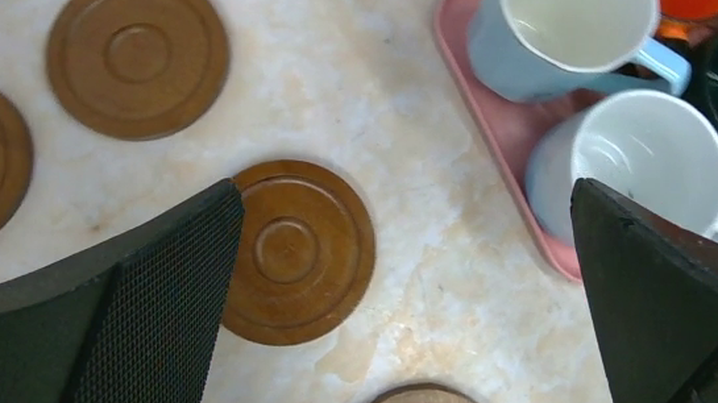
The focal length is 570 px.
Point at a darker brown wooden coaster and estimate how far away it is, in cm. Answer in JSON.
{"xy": [304, 252], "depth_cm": 34.5}
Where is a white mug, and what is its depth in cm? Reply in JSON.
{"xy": [565, 21], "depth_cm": 34.7}
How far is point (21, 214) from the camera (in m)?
0.336
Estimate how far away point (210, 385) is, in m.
0.331
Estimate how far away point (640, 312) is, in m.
0.106
